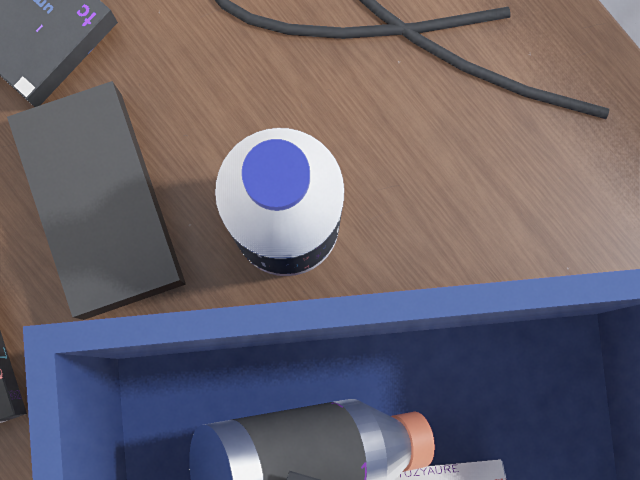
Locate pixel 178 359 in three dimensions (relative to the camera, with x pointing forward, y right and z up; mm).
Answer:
(689, -80, -68)

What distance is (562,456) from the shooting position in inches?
26.90

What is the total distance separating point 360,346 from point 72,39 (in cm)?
23.8

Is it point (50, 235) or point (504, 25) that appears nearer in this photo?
point (50, 235)

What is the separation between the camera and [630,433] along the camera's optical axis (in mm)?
642

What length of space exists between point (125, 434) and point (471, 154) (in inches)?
10.04

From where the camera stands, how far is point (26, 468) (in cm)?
68.5

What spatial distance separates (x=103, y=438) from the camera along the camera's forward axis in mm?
621

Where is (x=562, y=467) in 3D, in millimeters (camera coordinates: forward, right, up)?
(683, 137, -128)

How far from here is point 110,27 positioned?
709mm

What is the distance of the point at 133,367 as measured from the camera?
27.10 inches

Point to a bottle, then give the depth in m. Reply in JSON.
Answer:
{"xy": [281, 200], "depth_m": 0.526}

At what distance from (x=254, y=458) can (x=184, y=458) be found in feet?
0.384

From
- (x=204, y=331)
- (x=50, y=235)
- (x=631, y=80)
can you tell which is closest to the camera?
(x=204, y=331)

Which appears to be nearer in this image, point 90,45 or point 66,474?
point 66,474

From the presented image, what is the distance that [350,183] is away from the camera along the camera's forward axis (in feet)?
2.308

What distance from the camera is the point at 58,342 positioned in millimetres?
523

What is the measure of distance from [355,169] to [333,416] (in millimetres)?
162
